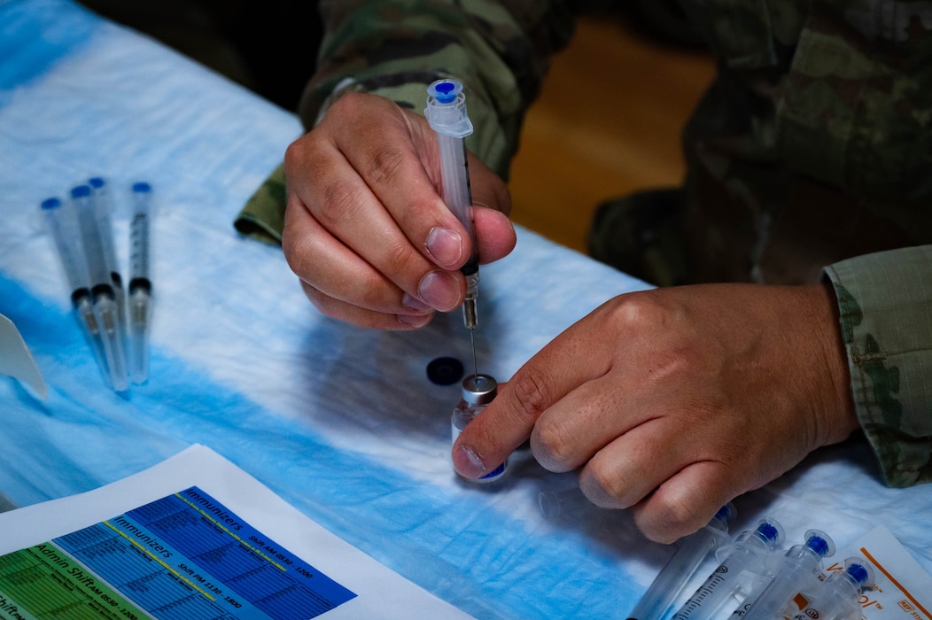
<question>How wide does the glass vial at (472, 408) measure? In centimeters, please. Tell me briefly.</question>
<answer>1.5 centimeters wide.</answer>
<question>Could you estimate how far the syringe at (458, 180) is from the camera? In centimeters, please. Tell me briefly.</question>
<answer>47.5 centimeters, roughly.</answer>
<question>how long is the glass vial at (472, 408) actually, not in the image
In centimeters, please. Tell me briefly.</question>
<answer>It measures roughly 3.9 centimeters.</answer>
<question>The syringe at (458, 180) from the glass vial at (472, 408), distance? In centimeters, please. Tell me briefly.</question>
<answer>I'd say 8.4 centimeters.</answer>
